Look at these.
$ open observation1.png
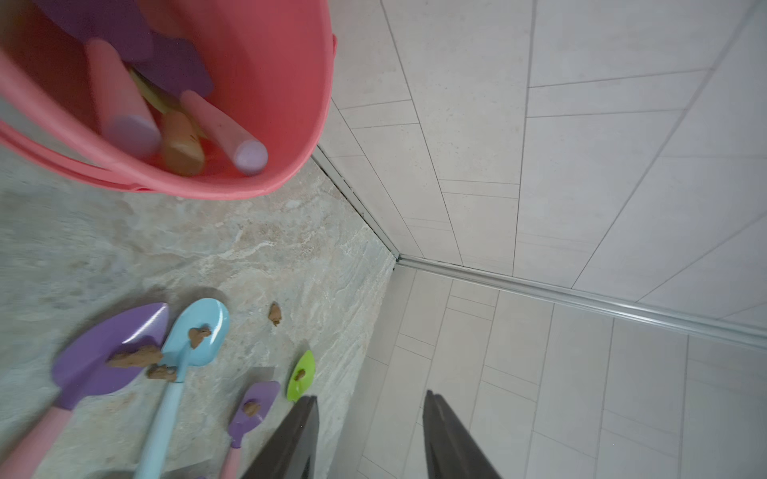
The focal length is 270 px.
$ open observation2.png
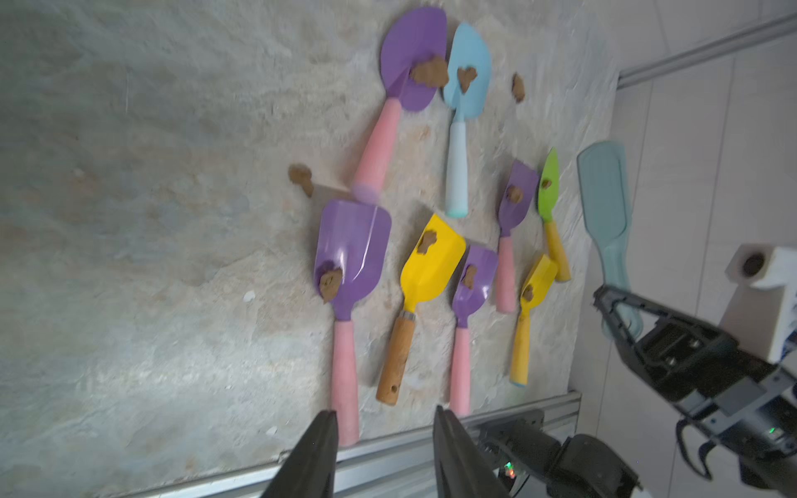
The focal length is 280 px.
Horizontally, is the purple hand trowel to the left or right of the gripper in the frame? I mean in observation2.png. right
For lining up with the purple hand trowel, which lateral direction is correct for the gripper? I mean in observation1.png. left
